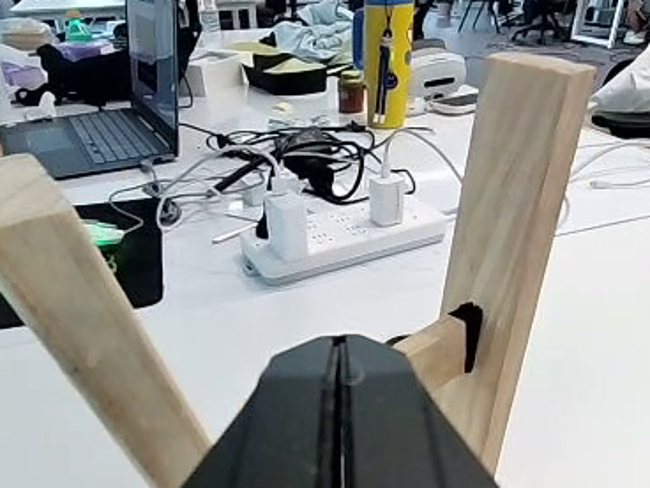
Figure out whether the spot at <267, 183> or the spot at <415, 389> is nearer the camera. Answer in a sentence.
From the camera's viewpoint, the closer of the spot at <415, 389> and the spot at <267, 183> is the spot at <415, 389>.

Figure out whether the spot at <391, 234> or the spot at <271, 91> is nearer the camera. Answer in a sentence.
From the camera's viewpoint, the closer of the spot at <271, 91> and the spot at <391, 234> is the spot at <391, 234>.

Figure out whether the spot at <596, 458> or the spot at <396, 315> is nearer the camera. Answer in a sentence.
From the camera's viewpoint, the closer of the spot at <396, 315> and the spot at <596, 458> is the spot at <596, 458>.

